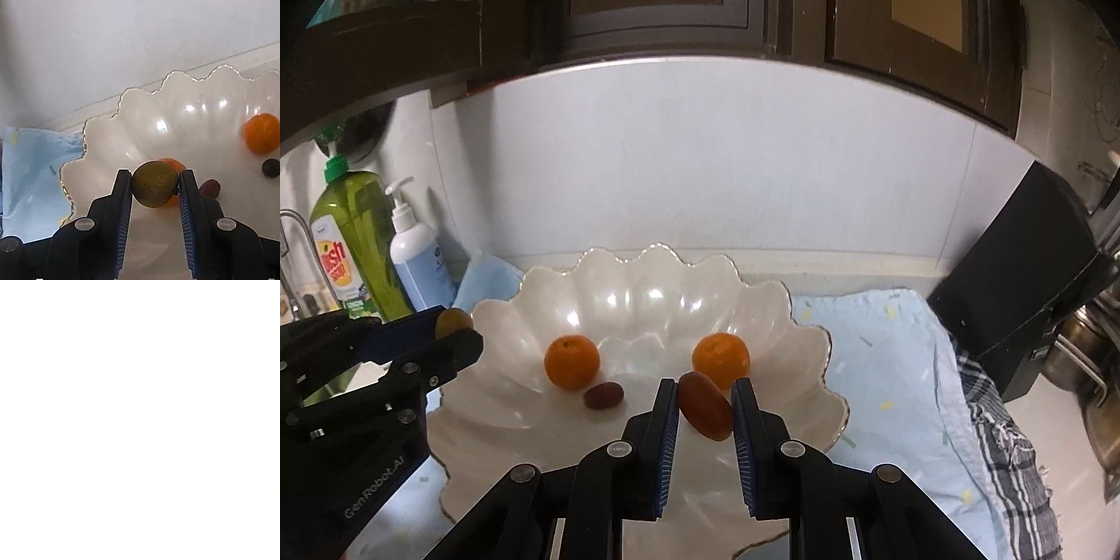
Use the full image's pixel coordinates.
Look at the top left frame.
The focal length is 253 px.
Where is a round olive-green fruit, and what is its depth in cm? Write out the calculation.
Location: (155, 184)
Edge pixels: (143, 205), (164, 163)
Size in pixels = sqrt((164 - 143)**2 + (205 - 163)**2) = 47 px
Actual size ~ 2.2 cm
Depth = focal length * actual size / size in pixels = 253 * 2.2 / 47 = 11.8 cm
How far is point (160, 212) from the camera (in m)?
0.225
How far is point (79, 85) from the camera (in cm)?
27.7
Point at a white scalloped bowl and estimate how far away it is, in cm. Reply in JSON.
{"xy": [199, 113], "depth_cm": 29.8}
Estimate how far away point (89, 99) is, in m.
0.292
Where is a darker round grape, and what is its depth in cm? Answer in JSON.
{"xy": [272, 167], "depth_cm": 23.2}
